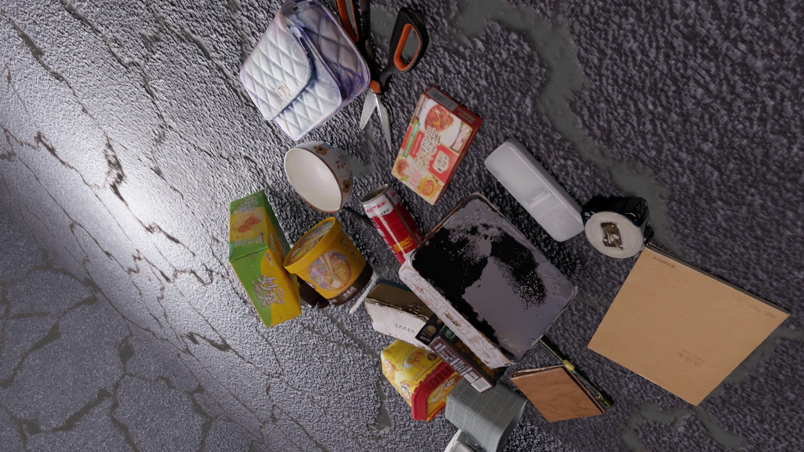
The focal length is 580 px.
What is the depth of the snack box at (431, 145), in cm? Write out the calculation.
Edges: (456, 101), (410, 188)
Actual span ≈ 12.3 cm
Apparent span = √((456 − 410)² + (188 − 101)²) = 98 px
Distance = focal length × actual span ÷ apparent span = 580 × 12.3 ÷ 98 = 72.8 cm
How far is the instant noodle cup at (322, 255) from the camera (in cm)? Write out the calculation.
Edges: (303, 235), (359, 292)
Actual span ≈ 13.6 cm
Apparent span = √((359 − 303)² + (292 − 235)²) = 80 px
Distance = focal length × actual span ÷ apparent span = 580 × 13.6 ÷ 80 = 98.6 cm
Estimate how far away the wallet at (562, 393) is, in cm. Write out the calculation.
Edges: (510, 377), (603, 411)
Actual span ≈ 15.3 cm
Apparent span = √((603 − 510)² + (411 − 377)²) = 99 px
Distance = focal length × actual span ÷ apparent span = 580 × 15.3 ÷ 99 = 89.6 cm
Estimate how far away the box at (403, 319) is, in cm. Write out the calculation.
Edges: (364, 298), (427, 321)
Actual span ≈ 11.4 cm
Apparent span = √((427 − 364)² + (321 − 298)²) = 67 px
Distance = focal length × actual span ÷ apparent span = 580 × 11.4 ÷ 67 = 98.7 cm
